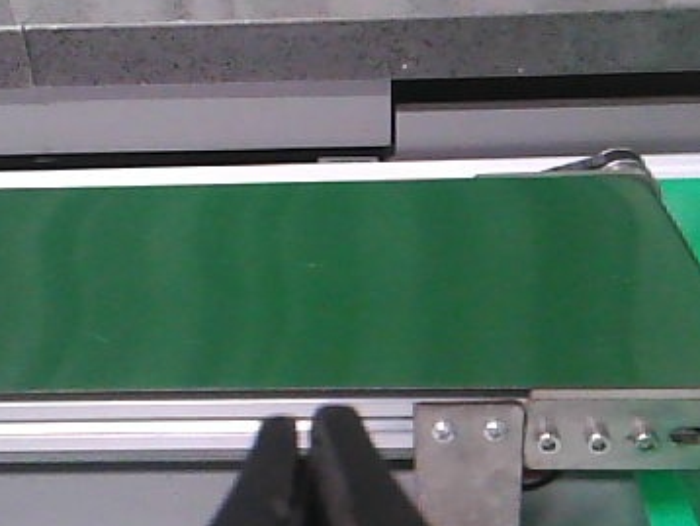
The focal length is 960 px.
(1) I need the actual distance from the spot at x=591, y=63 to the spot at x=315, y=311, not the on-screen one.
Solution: 30.4 centimetres.
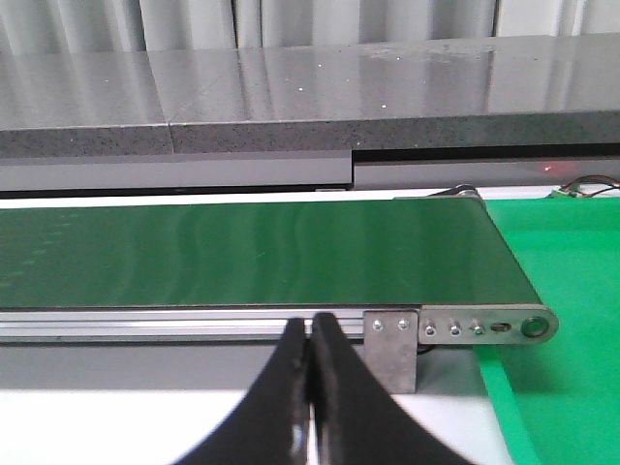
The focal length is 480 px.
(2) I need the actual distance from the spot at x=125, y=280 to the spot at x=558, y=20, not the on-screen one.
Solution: 106.9 centimetres.
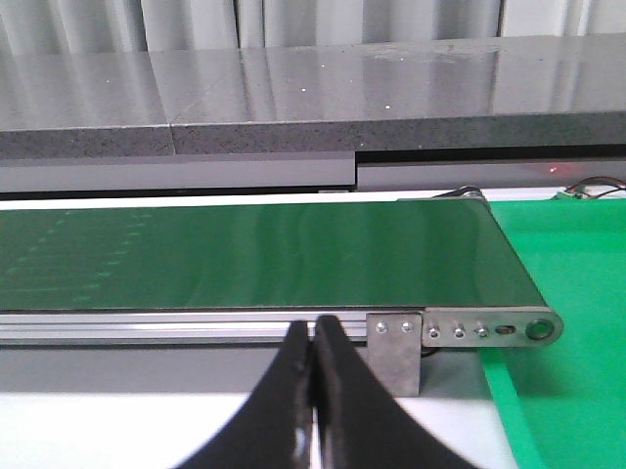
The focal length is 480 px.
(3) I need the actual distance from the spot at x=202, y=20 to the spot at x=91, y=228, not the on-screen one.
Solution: 80.5 centimetres.
